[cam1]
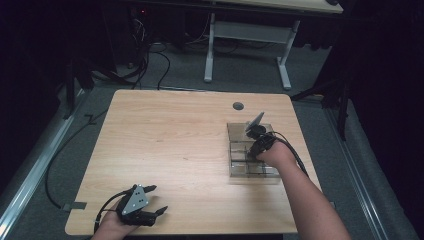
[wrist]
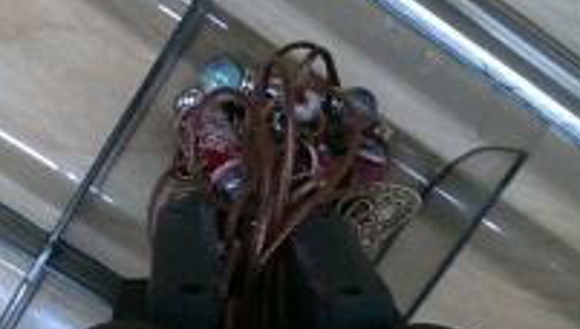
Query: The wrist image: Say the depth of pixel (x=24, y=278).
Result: approximately 12.4 centimetres
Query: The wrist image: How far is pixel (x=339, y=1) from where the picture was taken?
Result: approximately 12.8 centimetres
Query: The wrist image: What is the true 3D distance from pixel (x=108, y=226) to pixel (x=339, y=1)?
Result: approximately 6.4 centimetres
